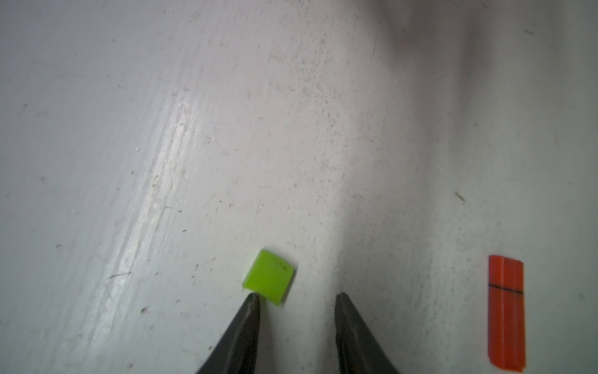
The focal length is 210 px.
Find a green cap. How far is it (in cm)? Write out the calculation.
Location: (268, 277)
Endpoints: (251, 267), (290, 287)
Size in the image = √((290 − 251)² + (287 − 267)²) = 44 px
Actual size ≈ 2.0 cm
Depth = focal length × actual size / size in the image = 210 × 2.0 / 44 = 9.5 cm
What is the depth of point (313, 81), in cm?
12.4
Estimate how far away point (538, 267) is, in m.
0.136
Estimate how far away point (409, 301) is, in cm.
11.5
